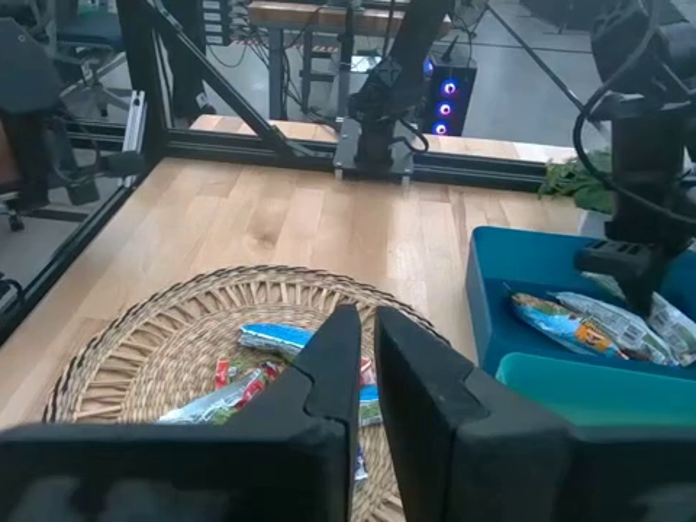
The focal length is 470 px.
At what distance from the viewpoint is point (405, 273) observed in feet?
1.904

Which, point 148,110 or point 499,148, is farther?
point 499,148

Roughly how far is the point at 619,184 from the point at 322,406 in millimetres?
485

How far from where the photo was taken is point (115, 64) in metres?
2.812

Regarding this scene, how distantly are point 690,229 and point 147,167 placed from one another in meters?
0.720

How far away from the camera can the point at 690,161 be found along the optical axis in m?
0.426

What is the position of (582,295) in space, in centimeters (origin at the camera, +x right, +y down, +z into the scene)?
(28.2, 4.1, 58.0)

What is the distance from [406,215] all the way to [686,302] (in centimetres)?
35.4

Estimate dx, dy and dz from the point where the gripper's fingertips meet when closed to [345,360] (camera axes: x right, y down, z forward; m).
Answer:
(-0.006, -0.002, -0.033)

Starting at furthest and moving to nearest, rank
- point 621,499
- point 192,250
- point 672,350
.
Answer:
point 192,250 > point 672,350 > point 621,499

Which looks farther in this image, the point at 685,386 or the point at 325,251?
the point at 325,251

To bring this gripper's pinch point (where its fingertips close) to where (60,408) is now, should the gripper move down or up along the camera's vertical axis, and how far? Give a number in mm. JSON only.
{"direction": "down", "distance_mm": 101}

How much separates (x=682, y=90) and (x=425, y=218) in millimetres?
343

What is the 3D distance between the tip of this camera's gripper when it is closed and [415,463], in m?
0.035

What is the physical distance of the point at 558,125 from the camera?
3476 millimetres

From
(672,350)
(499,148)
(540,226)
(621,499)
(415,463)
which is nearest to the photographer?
(621,499)

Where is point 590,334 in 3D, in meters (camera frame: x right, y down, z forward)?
(0.241, 0.073, 0.477)

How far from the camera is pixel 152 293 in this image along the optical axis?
51.2 centimetres

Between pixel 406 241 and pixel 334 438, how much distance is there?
0.599 m

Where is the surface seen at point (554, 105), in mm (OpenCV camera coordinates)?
(1644, -1246, 3818)

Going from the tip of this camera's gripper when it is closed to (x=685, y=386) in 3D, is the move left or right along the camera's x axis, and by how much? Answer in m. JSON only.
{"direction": "right", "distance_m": 0.267}

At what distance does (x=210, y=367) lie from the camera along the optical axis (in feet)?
1.392

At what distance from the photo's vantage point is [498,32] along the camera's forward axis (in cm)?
432.0

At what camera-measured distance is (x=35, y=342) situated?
0.439m

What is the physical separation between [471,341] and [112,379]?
1.144 ft

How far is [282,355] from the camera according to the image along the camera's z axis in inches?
17.24

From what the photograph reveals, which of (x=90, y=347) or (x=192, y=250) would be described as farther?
(x=192, y=250)
